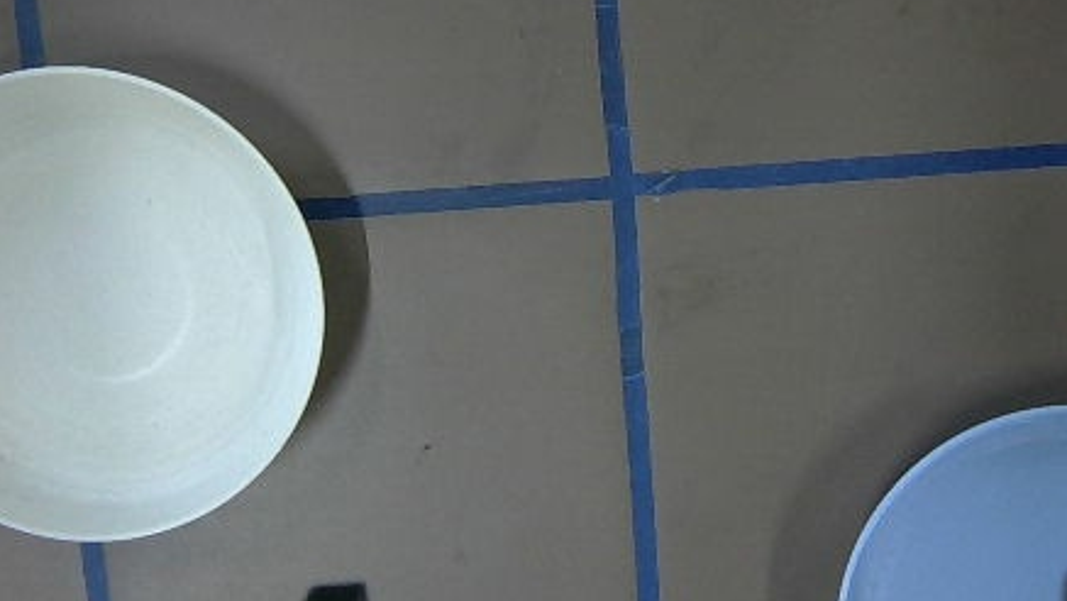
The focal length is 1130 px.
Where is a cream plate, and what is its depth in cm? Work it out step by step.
Location: (79, 304)
Edges: (81, 67), (81, 541)
Size in pixels = 541 − 67 = 474 px
Physical size ≈ 20.3 cm
Depth = focal length × physical size ÷ size in pixels = 1130 × 20.3 ÷ 474 = 48.4 cm
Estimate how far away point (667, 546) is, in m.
0.51
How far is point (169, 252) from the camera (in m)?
0.49
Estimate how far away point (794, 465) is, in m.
0.51
